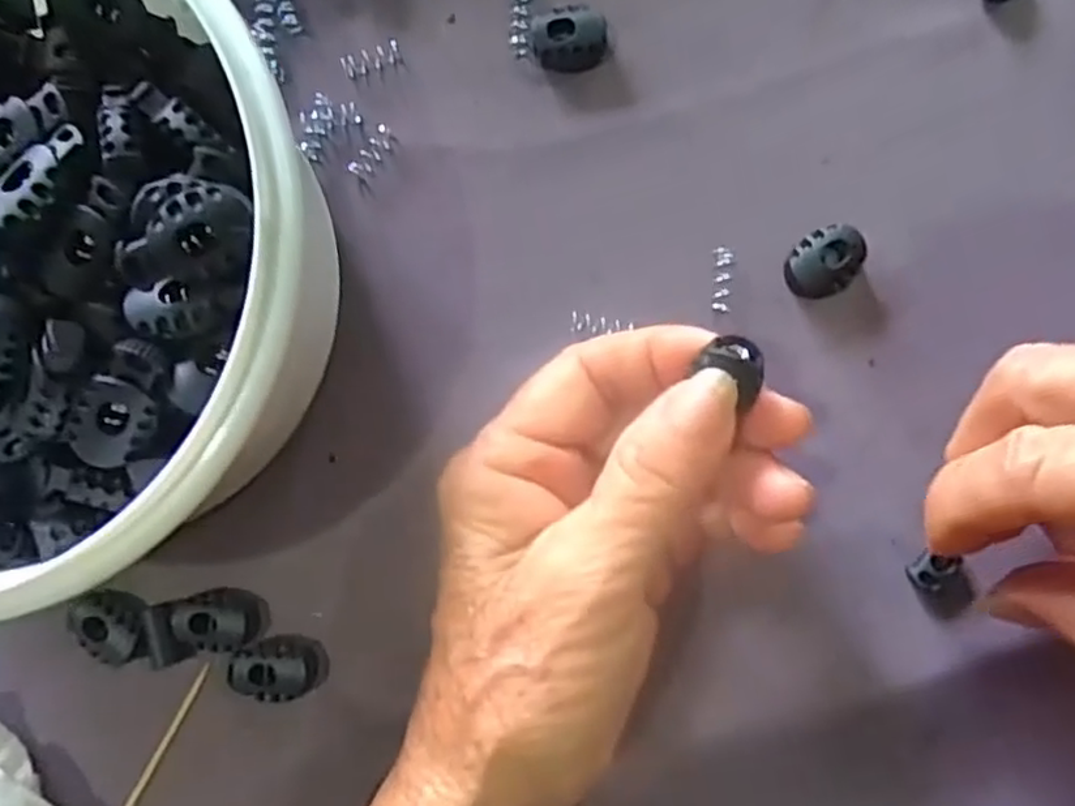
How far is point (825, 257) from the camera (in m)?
0.22
